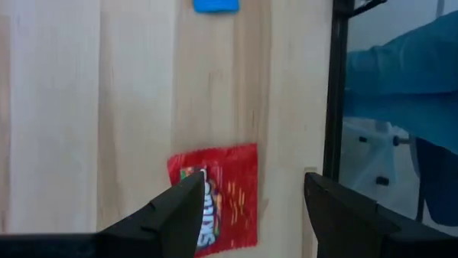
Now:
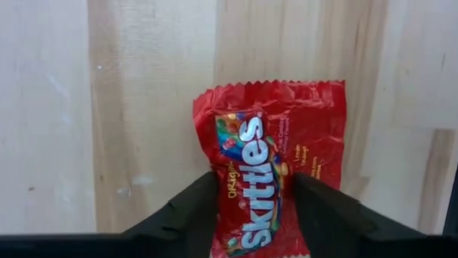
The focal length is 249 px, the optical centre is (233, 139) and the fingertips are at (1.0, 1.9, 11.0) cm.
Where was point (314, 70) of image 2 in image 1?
[230, 140]
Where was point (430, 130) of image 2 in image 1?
[302, 168]
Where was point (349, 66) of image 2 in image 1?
[250, 136]
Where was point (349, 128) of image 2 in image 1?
[258, 170]
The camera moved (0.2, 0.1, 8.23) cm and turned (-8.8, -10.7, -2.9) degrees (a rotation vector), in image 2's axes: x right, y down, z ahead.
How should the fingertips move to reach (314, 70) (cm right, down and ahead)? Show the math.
Match in image 1: (230, 140)
Lens distortion: small
With the camera's turn undone = (230, 140) rotated by (8.8, 10.7, 2.9) degrees = (278, 102)
Parallax in x = 278 - 314 = -36 px
Pixels from centre = 278 - 233 = 45 px
Depth = (focal length * move right - pixels from centre * move ahead) / parallax = (249 * 0.2 - 45 * 8.23) / (-36) = (49.8 - 370.35) / (-36) = -320.55 / (-36) = 8.9 cm
Right of the camera = (x - centre x) * depth / focal length = (314 - 233) * 8.9 / 249 = 2.9 cm
Down from the camera = (y - centre y) * depth / focal length = (70 - 139) * 8.9 / 249 = -2.5 cm
From the fingertips = (right, down, depth) - fingertips = (2.9, -2.5, 8.9) - (1.0, 1.9, 11.0) = (1.9, -4.4, -2.1) cm
Is that point where the fingertips would close? no
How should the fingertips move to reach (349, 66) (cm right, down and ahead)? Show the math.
Match in image 1: (250, 136)
Lens distortion: small
With the camera's turn undone = (250, 136) rotated by (8.8, 10.7, 2.9) degrees = (300, 99)
Parallax in x = 300 - 349 = -49 px
Pixels from centre = 300 - 233 = 67 px
Depth = (focal length * move right - pixels from centre * move ahead) / parallax = (249 * 0.2 - 67 * 8.23) / (-49) = (49.8 - 551.41) / (-49) = -501.61 / (-49) = 10.2 cm
Right of the camera = (x - centre x) * depth / focal length = (349 - 233) * 10.2 / 249 = 4.8 cm
Down from the camera = (y - centre y) * depth / focal length = (66 - 139) * 10.2 / 249 = -3.0 cm
From the fingertips = (right, down, depth) - fingertips = (4.8, -3.0, 10.2) - (1.0, 1.9, 11.0) = (3.8, -4.9, -0.8) cm
Is that point where the fingertips would close? no
